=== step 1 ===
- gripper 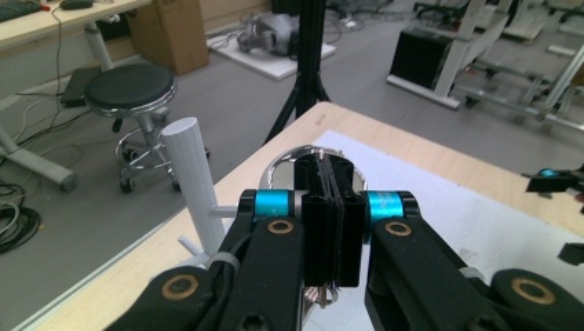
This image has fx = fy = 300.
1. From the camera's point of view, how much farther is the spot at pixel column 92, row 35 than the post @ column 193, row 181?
Depth-wise, the spot at pixel column 92, row 35 exceeds the post @ column 193, row 181 by 4.3 feet.
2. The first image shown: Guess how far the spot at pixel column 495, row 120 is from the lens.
The depth of the spot at pixel column 495, row 120 is 5.8 feet.
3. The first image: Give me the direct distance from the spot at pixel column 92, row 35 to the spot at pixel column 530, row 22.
The segment joining the spot at pixel column 92, row 35 and the spot at pixel column 530, row 22 has a length of 11.6 feet.
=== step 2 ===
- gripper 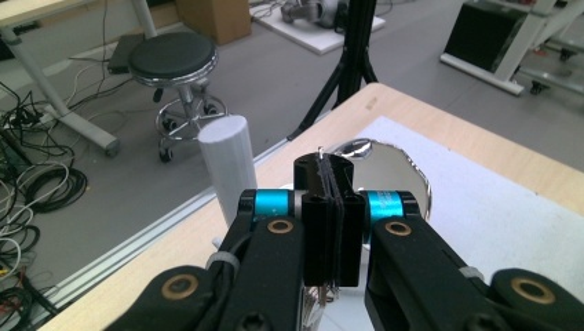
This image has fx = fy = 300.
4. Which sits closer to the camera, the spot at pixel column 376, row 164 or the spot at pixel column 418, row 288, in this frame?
Between the spot at pixel column 376, row 164 and the spot at pixel column 418, row 288, the one more in the foreground is the spot at pixel column 418, row 288.
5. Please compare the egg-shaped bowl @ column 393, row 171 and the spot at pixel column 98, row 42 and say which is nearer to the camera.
Of the egg-shaped bowl @ column 393, row 171 and the spot at pixel column 98, row 42, the one in front from the camera's view is the egg-shaped bowl @ column 393, row 171.
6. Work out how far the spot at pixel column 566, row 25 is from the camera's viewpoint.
The depth of the spot at pixel column 566, row 25 is 6.2 feet.
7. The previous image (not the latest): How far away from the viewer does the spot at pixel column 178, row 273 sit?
The spot at pixel column 178, row 273 lies at roughly 0.2 feet from the camera.
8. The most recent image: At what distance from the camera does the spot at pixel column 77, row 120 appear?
The spot at pixel column 77, row 120 is at a depth of 4.6 feet.
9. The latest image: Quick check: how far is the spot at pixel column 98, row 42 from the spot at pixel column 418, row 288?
The estimated distance from the spot at pixel column 418, row 288 to the spot at pixel column 98, row 42 is 6.0 feet.
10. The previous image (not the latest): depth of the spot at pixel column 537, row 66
The z-distance from the camera to the spot at pixel column 537, row 66 is 7.4 feet.
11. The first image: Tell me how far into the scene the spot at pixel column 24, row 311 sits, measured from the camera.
The depth at the spot at pixel column 24, row 311 is 3.1 feet.
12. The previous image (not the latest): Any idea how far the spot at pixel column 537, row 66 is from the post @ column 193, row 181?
distance from the spot at pixel column 537, row 66 to the post @ column 193, row 181 is roughly 9.6 feet
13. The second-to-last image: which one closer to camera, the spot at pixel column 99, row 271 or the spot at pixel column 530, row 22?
Between the spot at pixel column 99, row 271 and the spot at pixel column 530, row 22, the one more in the foreground is the spot at pixel column 99, row 271.
